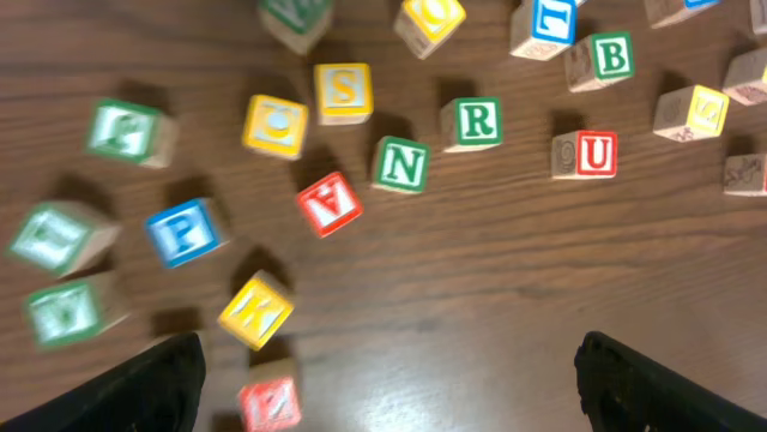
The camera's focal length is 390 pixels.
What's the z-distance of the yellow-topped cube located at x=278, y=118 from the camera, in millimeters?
221 millimeters
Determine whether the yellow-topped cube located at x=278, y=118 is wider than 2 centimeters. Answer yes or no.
yes
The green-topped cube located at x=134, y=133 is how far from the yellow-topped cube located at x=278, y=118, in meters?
0.076 meters
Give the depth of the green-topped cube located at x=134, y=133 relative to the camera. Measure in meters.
0.208 meters
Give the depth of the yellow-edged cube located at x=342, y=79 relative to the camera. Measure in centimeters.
22.7 centimeters
